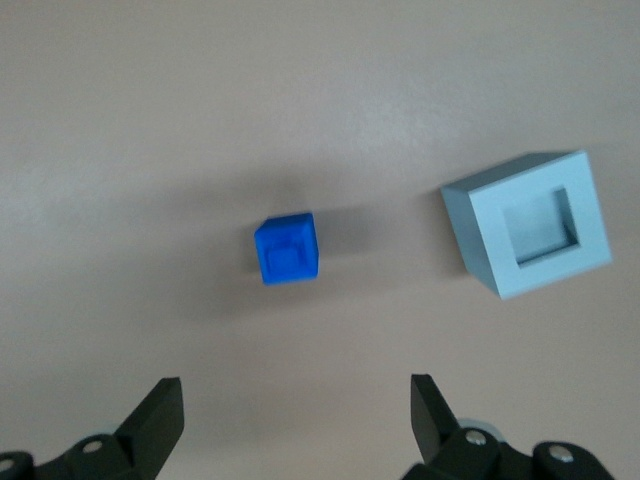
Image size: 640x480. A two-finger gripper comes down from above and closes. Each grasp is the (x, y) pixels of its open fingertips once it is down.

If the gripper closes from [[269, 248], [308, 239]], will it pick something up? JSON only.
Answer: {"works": false, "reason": "too_narrow"}

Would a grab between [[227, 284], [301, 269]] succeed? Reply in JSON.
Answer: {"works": false, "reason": "finger_hits_object"}

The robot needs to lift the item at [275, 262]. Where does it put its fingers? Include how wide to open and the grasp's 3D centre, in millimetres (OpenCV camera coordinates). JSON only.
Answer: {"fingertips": [[251, 253], [327, 242]], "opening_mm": 66, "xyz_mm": [-30, 6, 327]}

